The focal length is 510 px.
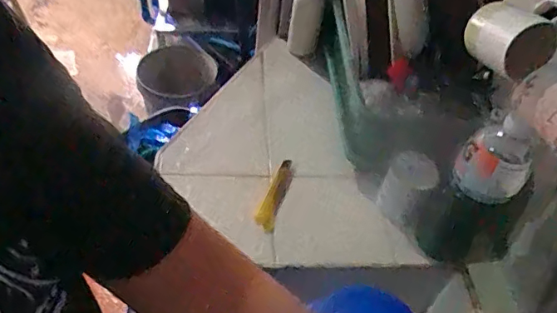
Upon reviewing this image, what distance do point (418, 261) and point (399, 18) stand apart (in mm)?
397

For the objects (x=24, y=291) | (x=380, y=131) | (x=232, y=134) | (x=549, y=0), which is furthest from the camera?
(x=232, y=134)

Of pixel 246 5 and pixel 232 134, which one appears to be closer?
pixel 232 134

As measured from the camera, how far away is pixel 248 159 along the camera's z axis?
96.5cm

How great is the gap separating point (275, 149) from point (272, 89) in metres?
0.142

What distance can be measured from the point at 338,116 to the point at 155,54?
124.1cm

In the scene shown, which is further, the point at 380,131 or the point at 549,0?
the point at 380,131

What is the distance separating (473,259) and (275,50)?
0.589m

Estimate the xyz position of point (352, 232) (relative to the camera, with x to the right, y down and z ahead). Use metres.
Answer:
(0.126, 0.131, 0.875)

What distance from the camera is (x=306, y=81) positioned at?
1.026m

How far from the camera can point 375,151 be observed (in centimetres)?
89.8

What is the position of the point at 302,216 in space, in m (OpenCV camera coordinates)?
(0.043, 0.108, 0.915)

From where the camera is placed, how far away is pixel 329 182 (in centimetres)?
91.9

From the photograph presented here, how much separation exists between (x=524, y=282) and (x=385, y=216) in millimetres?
232

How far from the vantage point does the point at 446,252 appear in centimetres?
84.3

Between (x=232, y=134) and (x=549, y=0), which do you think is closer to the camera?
(x=549, y=0)

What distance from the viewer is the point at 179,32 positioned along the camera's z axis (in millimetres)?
1942

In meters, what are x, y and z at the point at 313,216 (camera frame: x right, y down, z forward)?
(0.062, 0.106, 0.910)

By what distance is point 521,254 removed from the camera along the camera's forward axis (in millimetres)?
758

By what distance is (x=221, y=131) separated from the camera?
1026 mm

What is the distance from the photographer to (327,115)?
96.1cm

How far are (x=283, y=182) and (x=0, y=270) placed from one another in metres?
0.680

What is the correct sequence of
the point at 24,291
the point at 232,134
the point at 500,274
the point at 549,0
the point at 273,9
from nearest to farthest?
the point at 24,291 → the point at 549,0 → the point at 500,274 → the point at 232,134 → the point at 273,9
